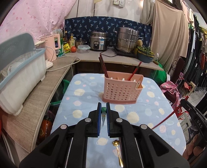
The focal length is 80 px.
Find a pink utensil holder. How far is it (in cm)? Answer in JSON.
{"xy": [121, 89], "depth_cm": 34.1}
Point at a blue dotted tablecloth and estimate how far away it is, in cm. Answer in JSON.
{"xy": [82, 98], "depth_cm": 40.8}
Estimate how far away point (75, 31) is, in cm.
102.5
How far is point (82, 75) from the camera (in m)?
0.584
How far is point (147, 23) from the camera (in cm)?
92.0
